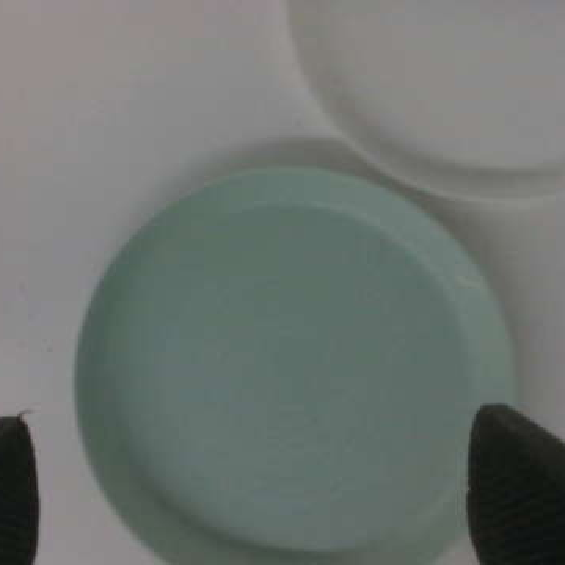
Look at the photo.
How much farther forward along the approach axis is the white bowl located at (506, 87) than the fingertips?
9.3 inches
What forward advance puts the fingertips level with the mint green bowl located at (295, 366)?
7.0 inches
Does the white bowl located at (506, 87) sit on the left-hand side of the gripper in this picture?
No
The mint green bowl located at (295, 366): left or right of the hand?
Right
